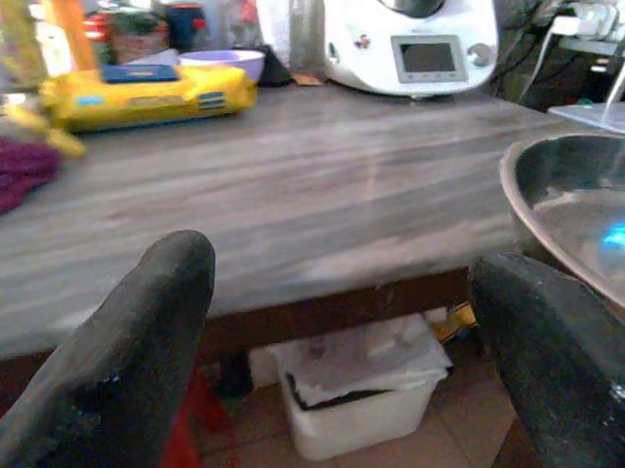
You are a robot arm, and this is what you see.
camera range to the spot at (439, 413) (mm):
938
table position in the image:
(244, 185)
